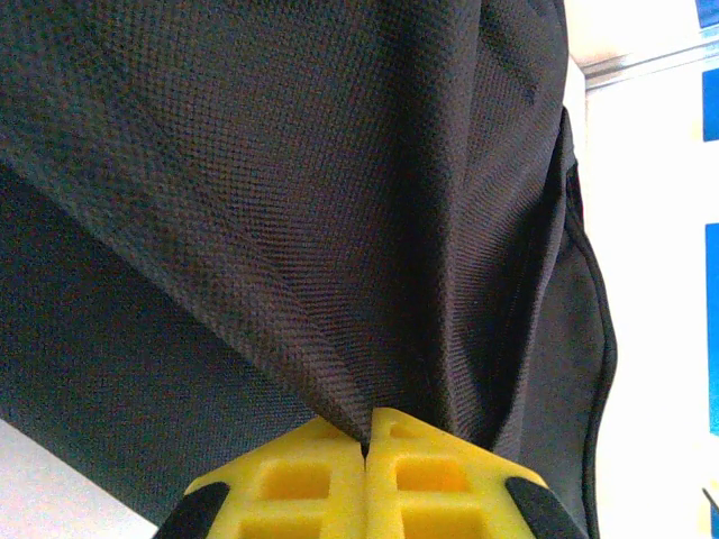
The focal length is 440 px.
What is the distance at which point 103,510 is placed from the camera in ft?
0.48

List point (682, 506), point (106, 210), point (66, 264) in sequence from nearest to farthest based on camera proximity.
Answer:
point (106, 210) < point (66, 264) < point (682, 506)

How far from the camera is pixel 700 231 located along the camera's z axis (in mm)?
595

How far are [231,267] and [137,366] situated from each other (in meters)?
0.04

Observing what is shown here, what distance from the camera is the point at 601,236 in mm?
675

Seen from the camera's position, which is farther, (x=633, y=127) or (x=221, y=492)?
(x=633, y=127)

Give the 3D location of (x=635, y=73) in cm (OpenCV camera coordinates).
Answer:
(40.0, -28.4, 63.5)

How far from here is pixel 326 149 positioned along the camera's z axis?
0.318 ft

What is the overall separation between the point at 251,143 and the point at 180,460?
76 mm

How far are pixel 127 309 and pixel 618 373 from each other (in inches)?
28.56

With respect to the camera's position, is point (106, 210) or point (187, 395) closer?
point (106, 210)

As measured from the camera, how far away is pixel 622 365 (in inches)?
25.62

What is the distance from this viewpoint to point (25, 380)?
3.46 inches

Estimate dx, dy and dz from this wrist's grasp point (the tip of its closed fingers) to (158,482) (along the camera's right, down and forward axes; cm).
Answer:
(-4.9, 1.6, 1.1)

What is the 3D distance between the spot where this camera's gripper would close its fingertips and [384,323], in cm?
2.7

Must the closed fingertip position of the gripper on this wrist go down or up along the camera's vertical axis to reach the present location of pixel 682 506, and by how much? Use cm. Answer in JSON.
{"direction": "down", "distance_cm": 29.2}

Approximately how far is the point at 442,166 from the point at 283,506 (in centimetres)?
7.6

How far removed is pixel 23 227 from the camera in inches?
3.29

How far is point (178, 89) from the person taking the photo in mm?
75

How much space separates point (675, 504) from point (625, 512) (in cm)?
6.8

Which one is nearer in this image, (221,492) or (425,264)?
(221,492)

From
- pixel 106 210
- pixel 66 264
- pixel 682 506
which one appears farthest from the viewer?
pixel 682 506

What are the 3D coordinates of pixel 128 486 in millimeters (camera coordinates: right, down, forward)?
(-54, 51, 102)

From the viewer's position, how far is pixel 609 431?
66.1 centimetres

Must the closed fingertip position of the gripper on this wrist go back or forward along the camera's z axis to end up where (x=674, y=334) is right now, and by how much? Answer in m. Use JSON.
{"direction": "forward", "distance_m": 0.518}

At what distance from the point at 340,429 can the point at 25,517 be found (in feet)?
0.38

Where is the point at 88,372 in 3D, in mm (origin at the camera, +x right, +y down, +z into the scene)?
(-58, 22, 93)
